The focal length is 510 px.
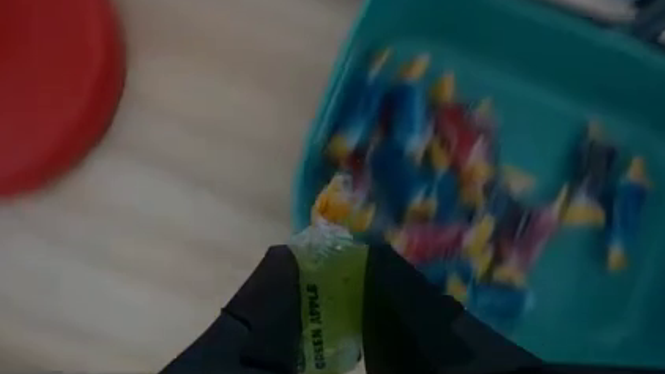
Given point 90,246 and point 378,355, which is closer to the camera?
point 378,355

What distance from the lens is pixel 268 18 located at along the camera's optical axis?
267mm

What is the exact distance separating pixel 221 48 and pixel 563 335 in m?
0.226

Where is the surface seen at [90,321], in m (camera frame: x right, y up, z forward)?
(-0.124, -0.069, 0.249)

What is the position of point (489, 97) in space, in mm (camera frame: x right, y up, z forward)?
(79, 46, 273)

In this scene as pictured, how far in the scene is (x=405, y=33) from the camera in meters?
0.261

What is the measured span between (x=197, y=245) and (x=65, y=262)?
2.72 inches

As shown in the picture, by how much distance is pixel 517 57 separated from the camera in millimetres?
261

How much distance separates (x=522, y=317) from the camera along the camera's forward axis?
26.4cm

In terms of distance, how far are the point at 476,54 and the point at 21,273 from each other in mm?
258

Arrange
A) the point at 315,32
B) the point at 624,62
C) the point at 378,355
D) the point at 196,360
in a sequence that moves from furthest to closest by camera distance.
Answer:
the point at 315,32, the point at 624,62, the point at 378,355, the point at 196,360

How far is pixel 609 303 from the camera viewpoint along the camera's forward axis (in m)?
0.274

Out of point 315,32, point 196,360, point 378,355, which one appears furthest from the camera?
point 315,32

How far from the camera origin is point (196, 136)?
0.260 m

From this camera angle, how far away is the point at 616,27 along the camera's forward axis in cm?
26.4

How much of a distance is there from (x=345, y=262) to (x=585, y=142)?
0.722ft

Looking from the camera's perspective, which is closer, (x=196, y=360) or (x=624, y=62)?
(x=196, y=360)

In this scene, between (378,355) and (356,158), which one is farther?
(356,158)

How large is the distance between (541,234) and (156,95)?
0.205m

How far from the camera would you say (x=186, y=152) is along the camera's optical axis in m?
0.259

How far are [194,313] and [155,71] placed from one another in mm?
127

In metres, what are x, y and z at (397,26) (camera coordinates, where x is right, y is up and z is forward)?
(0.031, 0.078, 0.251)

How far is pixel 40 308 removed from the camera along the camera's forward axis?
246mm
